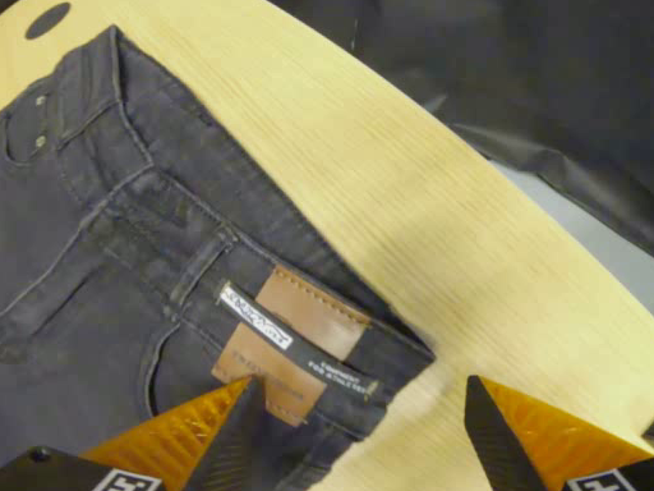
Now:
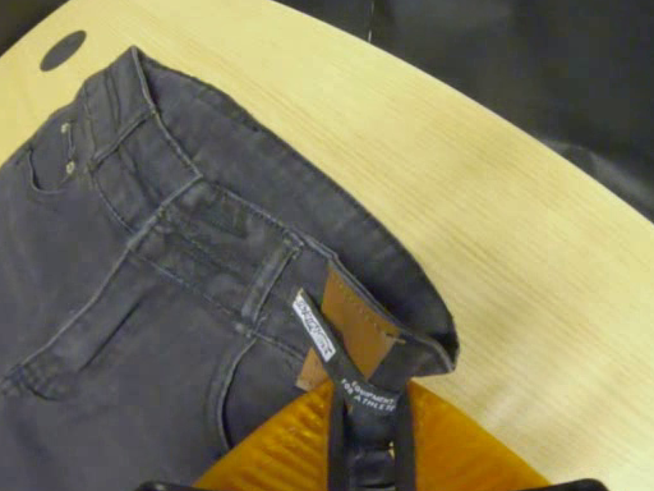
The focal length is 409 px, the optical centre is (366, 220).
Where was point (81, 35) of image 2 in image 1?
[66, 6]
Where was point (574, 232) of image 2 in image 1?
[501, 248]
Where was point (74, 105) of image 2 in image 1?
[51, 79]
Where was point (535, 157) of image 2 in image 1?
[475, 173]
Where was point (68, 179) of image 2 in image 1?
[37, 153]
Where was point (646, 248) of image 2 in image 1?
[573, 271]
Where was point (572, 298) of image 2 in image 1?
[489, 312]
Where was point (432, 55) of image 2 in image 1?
[415, 46]
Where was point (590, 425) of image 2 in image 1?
hidden
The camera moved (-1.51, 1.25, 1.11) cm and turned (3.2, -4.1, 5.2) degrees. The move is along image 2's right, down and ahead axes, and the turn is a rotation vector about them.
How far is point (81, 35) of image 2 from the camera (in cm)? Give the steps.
Match in image 1: (66, 6)
Lens distortion: too large to triangulate
Estimated depth ≈ 27.7 cm
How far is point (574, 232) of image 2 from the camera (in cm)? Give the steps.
Match in image 1: (501, 248)
Lens distortion: too large to triangulate
Estimated depth ≈ 16.3 cm
